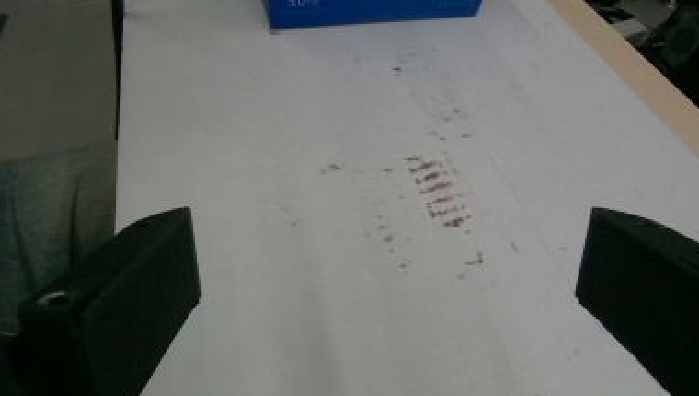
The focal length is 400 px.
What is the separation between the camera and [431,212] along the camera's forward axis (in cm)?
30.5

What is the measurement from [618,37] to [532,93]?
183 millimetres

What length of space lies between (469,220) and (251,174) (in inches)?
6.77

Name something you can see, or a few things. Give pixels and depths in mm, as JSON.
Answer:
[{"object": "box", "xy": [376, 0], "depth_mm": 419}]

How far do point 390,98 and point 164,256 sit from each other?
0.323 m

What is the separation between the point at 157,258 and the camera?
7.6 centimetres

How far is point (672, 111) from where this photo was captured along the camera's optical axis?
0.409 m

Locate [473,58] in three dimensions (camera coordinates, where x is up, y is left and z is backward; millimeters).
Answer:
(148, -132, -423)

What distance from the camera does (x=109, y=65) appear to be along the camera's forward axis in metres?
1.303

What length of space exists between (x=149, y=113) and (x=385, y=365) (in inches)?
10.74

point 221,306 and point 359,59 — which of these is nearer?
point 221,306

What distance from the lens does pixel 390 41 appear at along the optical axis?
425mm

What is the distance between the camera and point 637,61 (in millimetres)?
455

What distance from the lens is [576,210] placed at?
32.2 cm

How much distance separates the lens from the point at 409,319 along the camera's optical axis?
257mm

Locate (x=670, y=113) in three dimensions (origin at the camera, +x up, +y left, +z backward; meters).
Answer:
(0.087, -0.330, -0.407)

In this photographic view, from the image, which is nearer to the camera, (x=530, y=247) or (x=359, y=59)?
(x=530, y=247)

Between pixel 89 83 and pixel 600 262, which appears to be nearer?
pixel 600 262
